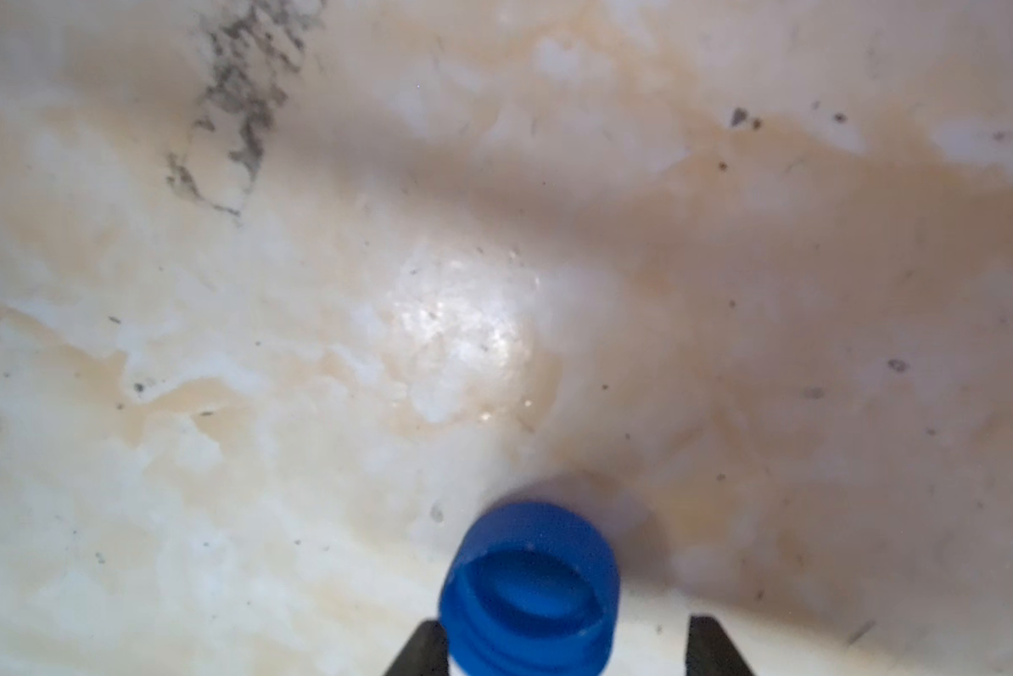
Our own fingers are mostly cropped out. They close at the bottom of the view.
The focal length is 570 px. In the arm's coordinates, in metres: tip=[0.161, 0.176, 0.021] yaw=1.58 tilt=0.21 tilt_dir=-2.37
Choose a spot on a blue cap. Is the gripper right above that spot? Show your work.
Blue cap: pixel (531, 583)
Spot straight below the gripper: (579, 620)
Offset right in the image: about -0.009 m
Offset up in the image: about 0.004 m
Image right, in the arm's axes = (cos(yaw), sin(yaw)) = (cos(1.58), sin(1.58)) = (-0.009, 1.000)
Image up, in the arm's axes = (-sin(yaw), cos(yaw)) = (-1.000, -0.009)
Move = offset right * image right + offset up * image up = -0.009 * (-0.009, 1.000) + 0.004 * (-1.000, -0.009) = (-0.004, -0.009) m
Target = tip + move = (0.161, 0.176) + (-0.004, -0.009) = (0.157, 0.167) m
Distance to move = sqrt((-0.004)^2 + (-0.009)^2) = 0.010 m
Lined up (within 0.02 m)? 0.010 < 0.02, so yes
